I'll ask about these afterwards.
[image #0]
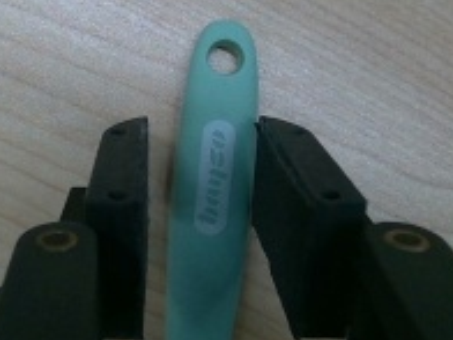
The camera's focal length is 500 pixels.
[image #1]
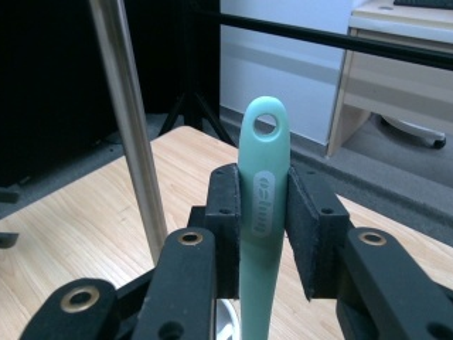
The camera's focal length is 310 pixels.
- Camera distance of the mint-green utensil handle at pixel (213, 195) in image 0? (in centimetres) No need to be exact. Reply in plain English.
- The mint-green utensil handle at pixel (213, 195) in image 0 appears at a camera distance of 10 centimeters.
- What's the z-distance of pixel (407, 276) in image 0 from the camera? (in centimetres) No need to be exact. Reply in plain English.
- The distance between the lens and pixel (407, 276) in image 0 is 7 centimeters.
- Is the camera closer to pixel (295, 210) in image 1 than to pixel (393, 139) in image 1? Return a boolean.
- True
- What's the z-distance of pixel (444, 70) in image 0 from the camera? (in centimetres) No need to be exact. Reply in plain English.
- From the look of it, pixel (444, 70) in image 0 is 12 centimeters from the camera.
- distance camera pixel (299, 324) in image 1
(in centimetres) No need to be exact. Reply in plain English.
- The depth of pixel (299, 324) in image 1 is 39 centimeters.
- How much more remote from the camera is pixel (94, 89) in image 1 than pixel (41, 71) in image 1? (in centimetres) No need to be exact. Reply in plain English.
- The distance from the camera to pixel (94, 89) in image 1 exceeds that to pixel (41, 71) in image 1 by 24 centimeters.
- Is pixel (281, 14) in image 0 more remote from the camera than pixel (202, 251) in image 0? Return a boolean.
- True
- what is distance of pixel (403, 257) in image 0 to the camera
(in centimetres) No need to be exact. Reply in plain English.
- The image puts pixel (403, 257) in image 0 at a depth of 7 centimeters.
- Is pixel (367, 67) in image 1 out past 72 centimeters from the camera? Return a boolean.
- True
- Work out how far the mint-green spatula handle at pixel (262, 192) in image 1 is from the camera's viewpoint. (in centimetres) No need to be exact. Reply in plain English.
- From the lens, the mint-green spatula handle at pixel (262, 192) in image 1 is about 10 centimeters away.
